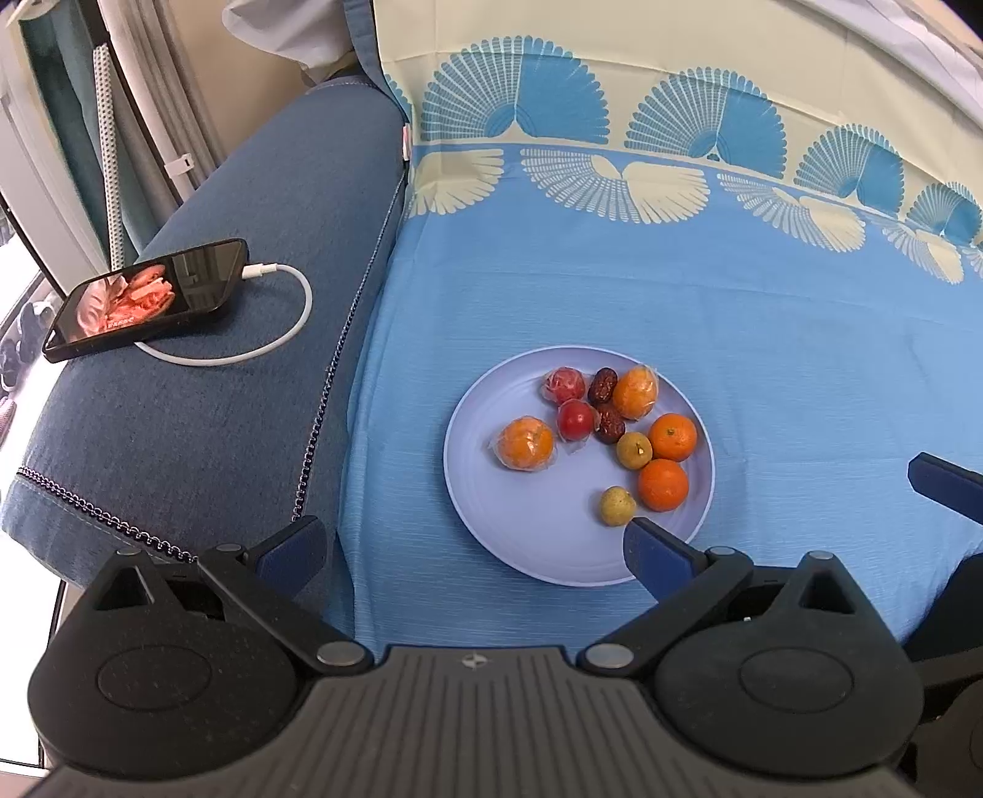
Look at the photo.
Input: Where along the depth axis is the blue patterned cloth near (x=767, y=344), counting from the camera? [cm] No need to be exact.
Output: around 39 centimeters
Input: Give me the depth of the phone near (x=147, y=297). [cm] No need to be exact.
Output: around 23 centimeters
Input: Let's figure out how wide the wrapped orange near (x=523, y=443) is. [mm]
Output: around 41 millimeters
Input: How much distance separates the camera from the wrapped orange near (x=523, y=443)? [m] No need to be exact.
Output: around 0.30 meters
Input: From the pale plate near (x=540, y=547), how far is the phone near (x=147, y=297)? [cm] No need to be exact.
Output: around 31 centimeters
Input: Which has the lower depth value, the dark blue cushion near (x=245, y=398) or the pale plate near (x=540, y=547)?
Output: the dark blue cushion
